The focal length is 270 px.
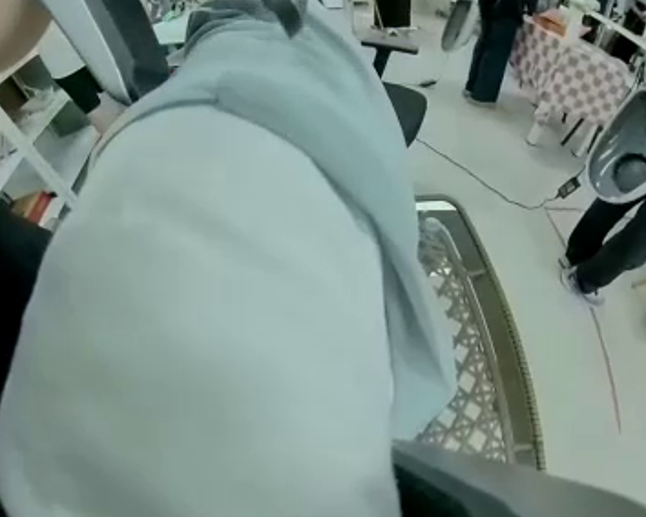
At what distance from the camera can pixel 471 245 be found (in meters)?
0.537

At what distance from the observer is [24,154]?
39.73 inches

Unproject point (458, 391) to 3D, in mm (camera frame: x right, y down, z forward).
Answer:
(213, 185, 391)

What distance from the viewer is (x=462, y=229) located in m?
0.556

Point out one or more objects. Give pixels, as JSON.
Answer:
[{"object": "pillow", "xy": [192, 349]}]

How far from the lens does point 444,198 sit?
1.920 feet

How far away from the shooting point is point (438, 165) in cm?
175.6

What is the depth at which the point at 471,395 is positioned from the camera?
15.31 inches

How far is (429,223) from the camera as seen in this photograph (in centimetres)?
56.2

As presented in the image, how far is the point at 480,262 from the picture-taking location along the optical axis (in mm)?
515
